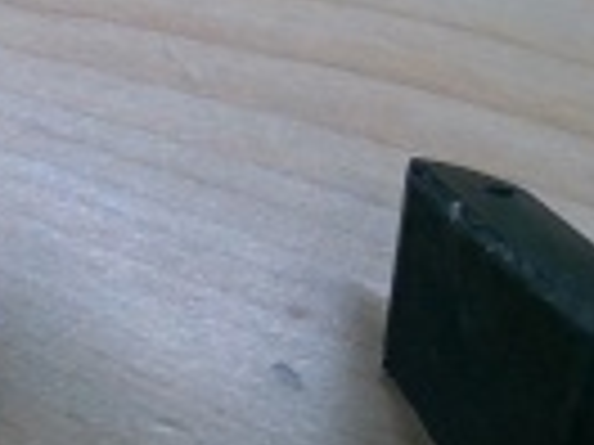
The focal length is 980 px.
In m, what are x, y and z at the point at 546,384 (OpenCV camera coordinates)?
(0.018, 0.012, 0.077)

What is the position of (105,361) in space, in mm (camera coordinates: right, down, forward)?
(-22, 16, 112)

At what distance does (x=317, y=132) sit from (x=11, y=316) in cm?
4.7

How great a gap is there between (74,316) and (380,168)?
0.044 meters

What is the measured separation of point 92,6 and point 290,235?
44mm

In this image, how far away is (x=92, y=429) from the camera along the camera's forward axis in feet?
0.355

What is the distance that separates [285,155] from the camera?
129 mm

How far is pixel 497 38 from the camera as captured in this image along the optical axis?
142mm

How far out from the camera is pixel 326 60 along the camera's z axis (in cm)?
13.6

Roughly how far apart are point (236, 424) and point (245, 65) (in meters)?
0.050

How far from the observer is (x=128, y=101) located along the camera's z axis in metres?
0.129

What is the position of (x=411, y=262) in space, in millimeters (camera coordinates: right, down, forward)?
(10, 4, 97)

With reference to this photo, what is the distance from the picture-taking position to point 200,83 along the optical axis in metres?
0.132

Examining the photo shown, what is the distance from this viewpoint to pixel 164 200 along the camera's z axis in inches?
4.84

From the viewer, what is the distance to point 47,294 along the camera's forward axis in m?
0.114

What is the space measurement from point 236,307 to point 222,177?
0.018 m

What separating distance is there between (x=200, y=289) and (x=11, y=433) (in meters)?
0.028

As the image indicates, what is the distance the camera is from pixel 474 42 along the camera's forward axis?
0.142m
